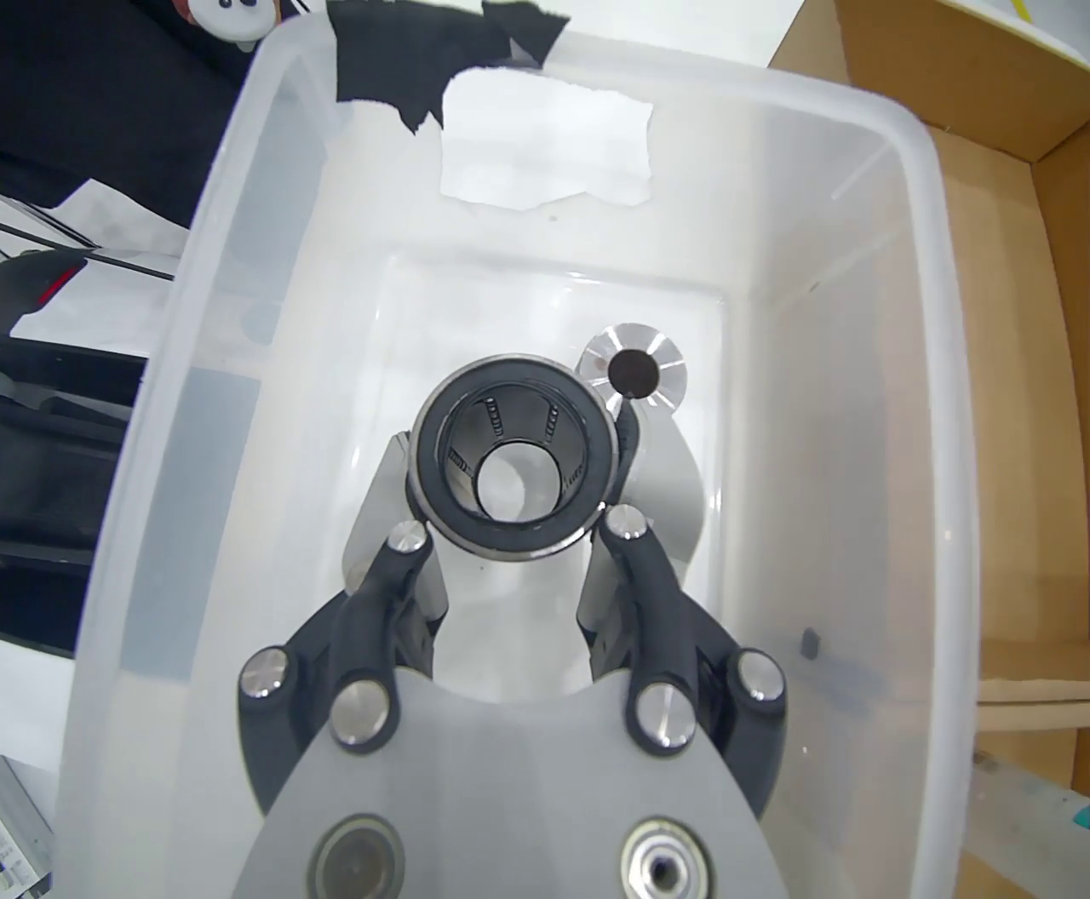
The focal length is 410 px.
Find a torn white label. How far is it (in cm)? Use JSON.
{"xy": [524, 141], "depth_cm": 13.5}
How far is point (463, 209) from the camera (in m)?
0.172
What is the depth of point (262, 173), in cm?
10.6
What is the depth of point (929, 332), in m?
0.098
